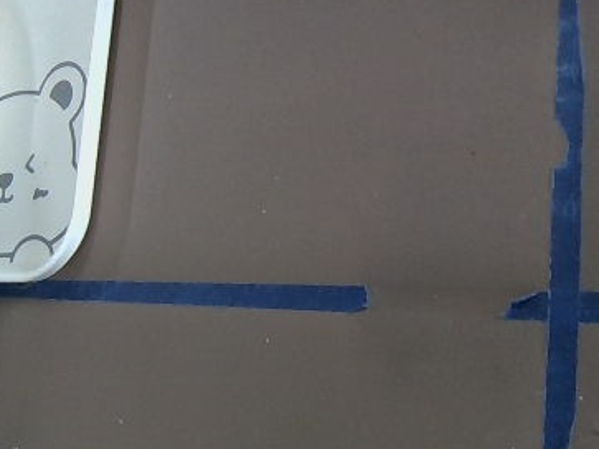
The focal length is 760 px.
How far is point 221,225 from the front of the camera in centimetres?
32.4

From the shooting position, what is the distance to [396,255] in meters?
0.274

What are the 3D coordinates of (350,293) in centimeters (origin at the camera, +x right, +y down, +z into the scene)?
(1.9, 2.5, 28.2)

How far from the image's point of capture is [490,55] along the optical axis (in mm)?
266

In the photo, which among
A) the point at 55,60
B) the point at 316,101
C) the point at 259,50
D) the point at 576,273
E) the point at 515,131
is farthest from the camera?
the point at 55,60

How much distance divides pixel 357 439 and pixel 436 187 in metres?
0.094

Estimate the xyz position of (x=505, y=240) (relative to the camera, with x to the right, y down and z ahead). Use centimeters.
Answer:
(6.9, 0.5, 25.1)

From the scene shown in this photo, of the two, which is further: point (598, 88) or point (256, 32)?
point (256, 32)

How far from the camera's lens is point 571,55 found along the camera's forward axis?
249 millimetres

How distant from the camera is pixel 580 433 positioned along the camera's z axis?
22.7 centimetres

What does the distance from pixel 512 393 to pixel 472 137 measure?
0.089 m

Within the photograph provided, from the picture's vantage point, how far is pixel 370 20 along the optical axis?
11.75 inches

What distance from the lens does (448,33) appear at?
0.910ft

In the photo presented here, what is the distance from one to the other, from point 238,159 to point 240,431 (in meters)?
0.111

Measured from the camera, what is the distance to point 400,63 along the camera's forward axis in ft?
0.942

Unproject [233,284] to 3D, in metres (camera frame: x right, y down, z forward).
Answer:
(-0.027, 0.025, 0.314)

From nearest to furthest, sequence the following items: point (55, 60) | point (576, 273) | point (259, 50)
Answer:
point (576, 273) → point (259, 50) → point (55, 60)

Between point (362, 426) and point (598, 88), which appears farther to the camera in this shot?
point (362, 426)

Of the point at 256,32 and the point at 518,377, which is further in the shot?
the point at 256,32

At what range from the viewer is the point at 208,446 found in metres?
0.307

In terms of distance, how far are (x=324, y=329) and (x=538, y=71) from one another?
0.396 ft

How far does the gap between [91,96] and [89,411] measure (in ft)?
0.483

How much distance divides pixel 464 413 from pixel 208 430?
11.0 centimetres
